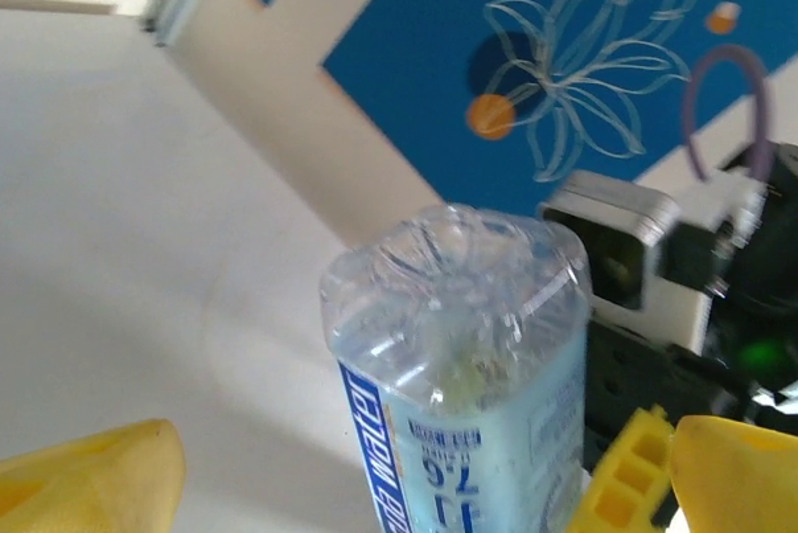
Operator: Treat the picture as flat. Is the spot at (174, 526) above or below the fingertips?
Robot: Below.
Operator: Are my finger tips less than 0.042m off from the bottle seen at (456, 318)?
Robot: Yes.
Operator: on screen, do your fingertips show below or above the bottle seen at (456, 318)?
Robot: Below.
